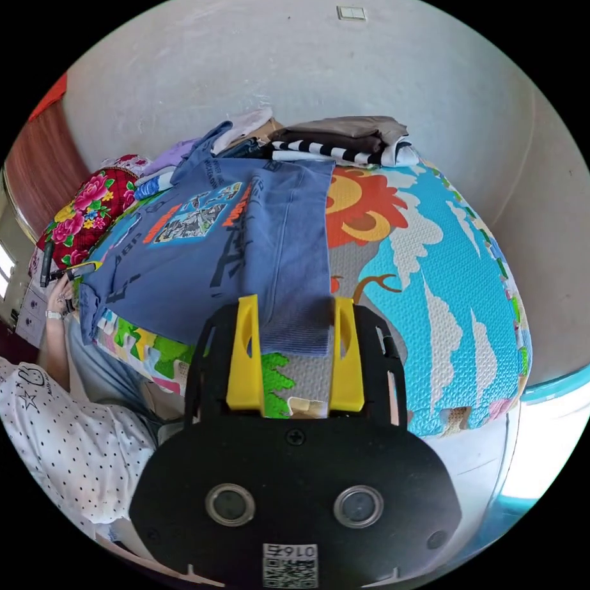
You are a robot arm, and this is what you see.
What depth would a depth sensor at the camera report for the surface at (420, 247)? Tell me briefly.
Somewhere near 213mm.
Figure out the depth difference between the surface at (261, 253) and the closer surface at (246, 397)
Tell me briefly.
157mm, approximately.
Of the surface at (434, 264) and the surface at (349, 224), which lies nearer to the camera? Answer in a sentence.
The surface at (434, 264) is closest.
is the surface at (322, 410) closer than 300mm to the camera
yes
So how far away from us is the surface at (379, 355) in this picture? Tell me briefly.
75mm, roughly.
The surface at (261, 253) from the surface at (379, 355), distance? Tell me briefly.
Just about 181mm.
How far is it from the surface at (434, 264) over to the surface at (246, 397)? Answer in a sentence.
I get 255mm.
